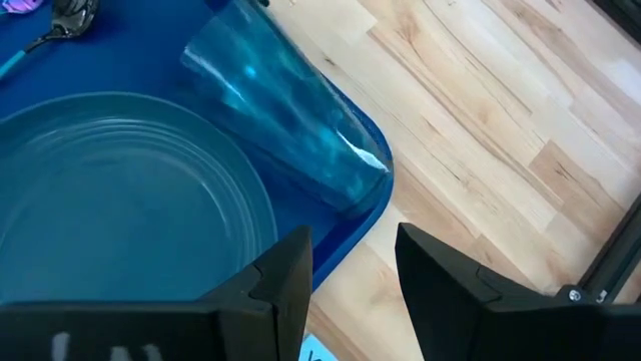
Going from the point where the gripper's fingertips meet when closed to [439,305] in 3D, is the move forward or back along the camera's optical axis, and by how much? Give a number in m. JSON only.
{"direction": "back", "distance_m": 0.035}

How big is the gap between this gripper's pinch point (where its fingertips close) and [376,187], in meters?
0.17

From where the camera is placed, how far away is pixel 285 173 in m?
0.29

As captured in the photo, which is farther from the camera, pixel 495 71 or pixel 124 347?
pixel 495 71

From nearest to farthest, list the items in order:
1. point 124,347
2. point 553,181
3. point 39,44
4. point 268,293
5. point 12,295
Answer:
point 124,347 < point 268,293 < point 12,295 < point 39,44 < point 553,181

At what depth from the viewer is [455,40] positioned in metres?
0.35

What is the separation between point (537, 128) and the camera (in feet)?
1.10

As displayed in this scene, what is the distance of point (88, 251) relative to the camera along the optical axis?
25.5cm

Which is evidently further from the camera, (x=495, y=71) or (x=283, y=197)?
(x=495, y=71)

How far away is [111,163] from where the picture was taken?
0.27m

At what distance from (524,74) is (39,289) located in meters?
0.49

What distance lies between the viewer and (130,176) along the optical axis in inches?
10.63

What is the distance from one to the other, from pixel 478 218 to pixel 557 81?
18.5 cm

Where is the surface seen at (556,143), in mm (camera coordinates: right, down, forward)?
(243, -39, 335)

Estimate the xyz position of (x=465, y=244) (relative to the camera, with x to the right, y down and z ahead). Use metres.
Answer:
(0.132, 0.058, 0.301)

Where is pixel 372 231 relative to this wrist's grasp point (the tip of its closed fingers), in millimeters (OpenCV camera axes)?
(33, 26, 183)

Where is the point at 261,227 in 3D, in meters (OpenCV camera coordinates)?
(-0.049, 0.036, 0.261)

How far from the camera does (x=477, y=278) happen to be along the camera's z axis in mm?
68

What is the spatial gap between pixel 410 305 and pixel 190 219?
0.23 meters

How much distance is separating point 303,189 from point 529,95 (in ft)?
0.86

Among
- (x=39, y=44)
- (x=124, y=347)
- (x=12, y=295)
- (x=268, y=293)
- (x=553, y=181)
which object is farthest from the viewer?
(x=553, y=181)

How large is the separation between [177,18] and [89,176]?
167 mm

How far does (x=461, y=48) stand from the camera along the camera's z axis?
0.34 m

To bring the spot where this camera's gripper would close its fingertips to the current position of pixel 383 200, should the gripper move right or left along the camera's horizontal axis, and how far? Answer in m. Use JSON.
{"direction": "right", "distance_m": 0.041}

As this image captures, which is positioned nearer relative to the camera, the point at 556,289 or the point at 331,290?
the point at 331,290

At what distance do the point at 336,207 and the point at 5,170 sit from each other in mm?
256

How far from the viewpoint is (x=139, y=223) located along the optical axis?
0.27m
